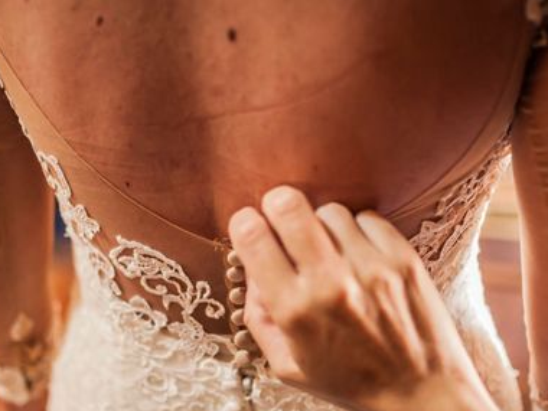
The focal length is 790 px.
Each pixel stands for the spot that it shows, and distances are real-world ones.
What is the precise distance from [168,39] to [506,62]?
0.20m

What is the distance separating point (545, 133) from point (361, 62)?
130 mm

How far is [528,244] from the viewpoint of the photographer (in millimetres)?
594

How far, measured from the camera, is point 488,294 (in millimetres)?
1618

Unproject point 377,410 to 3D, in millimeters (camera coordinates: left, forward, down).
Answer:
(-65, 494, 129)

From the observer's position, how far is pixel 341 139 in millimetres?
503

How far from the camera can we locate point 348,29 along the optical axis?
46cm

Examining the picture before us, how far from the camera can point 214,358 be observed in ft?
2.16

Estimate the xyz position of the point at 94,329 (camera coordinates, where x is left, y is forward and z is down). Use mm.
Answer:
(172, 743, 119)

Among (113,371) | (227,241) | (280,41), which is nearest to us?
(280,41)

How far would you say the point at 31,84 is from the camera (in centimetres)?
55

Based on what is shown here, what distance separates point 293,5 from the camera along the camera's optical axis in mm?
463

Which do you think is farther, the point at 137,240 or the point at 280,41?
the point at 137,240

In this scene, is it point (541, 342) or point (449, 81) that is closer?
point (449, 81)

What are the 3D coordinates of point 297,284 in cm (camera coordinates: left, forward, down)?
(-1, 48, 5)

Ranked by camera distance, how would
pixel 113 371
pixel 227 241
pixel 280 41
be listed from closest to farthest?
pixel 280 41 < pixel 227 241 < pixel 113 371

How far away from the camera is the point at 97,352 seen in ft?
2.43

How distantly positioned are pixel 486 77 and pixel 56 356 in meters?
0.62

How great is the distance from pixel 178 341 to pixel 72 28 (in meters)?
0.28

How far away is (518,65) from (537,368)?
32cm

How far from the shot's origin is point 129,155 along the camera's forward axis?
0.54 metres

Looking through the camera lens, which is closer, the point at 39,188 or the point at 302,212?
the point at 302,212

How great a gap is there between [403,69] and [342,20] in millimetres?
47
